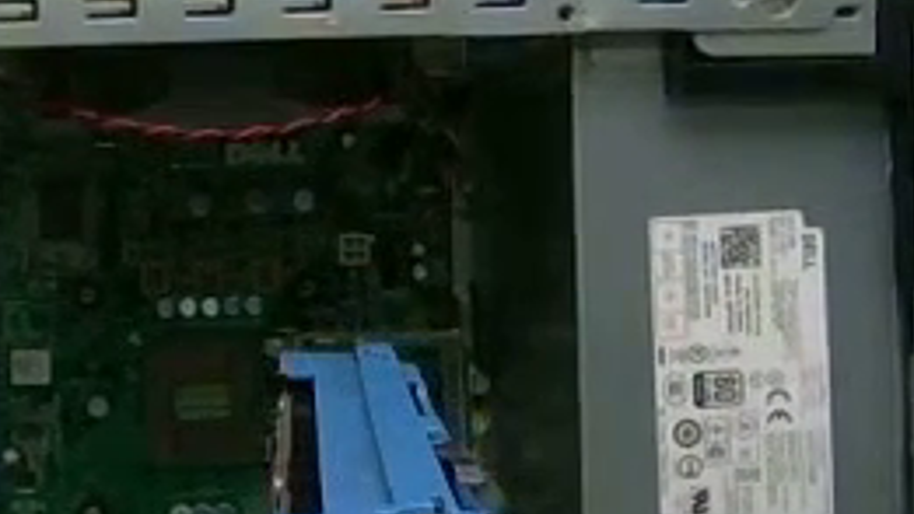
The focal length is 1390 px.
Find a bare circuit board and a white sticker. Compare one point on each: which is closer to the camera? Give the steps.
Bare circuit board: pixel (19, 312), depth ≈ 46.6 cm
White sticker: pixel (744, 358), depth ≈ 33.2 cm
Comparison: 33.2 < 46.6
Closer to the camera: white sticker
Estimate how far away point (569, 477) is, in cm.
34.6
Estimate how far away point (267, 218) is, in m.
0.468
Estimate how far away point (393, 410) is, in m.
0.201
